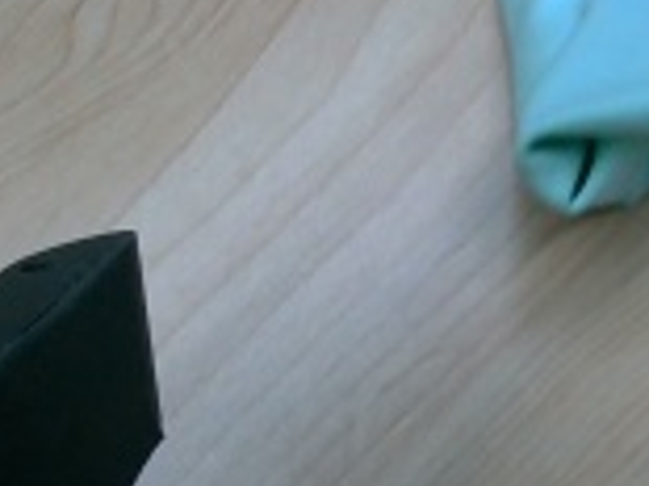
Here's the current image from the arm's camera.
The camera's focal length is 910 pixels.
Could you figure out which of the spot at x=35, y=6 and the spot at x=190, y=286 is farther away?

the spot at x=35, y=6

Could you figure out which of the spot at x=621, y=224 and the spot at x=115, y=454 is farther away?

the spot at x=621, y=224

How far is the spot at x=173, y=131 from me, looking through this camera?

17.0 cm

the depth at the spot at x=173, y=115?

17.2 cm

